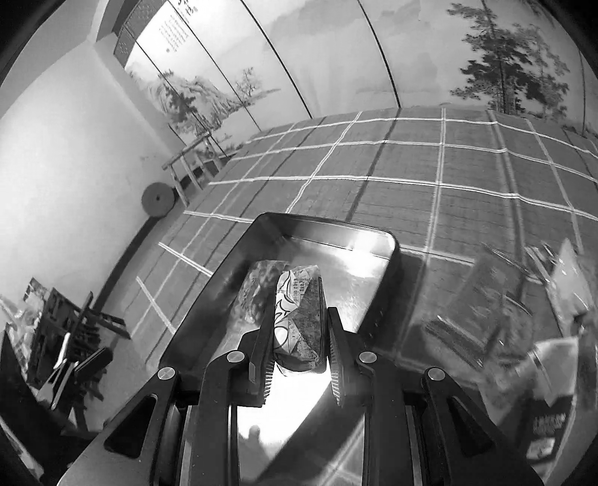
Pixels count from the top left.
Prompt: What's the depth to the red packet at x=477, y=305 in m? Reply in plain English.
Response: About 0.143 m.

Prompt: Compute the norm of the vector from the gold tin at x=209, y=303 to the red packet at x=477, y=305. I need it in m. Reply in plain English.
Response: Around 0.273 m, point to point.

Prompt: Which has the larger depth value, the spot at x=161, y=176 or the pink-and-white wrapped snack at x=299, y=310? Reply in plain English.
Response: It's the spot at x=161, y=176.

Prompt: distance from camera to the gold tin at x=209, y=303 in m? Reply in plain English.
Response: Its depth is about 0.252 m.

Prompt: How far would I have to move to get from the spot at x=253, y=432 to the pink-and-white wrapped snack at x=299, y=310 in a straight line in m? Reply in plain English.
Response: approx 0.166 m

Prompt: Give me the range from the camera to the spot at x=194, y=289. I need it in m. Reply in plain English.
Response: The depth is 0.337 m.

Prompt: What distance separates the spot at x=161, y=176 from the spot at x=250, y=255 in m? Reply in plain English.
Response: It's about 3.130 m.

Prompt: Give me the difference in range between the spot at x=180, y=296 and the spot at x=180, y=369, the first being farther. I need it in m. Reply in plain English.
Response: The spot at x=180, y=296 is farther by 0.116 m.

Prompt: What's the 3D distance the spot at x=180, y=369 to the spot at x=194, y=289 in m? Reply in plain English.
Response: approx 0.140 m

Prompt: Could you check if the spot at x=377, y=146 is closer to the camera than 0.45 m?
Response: yep

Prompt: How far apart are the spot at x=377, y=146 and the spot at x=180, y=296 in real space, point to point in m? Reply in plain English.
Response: Looks like 0.424 m.

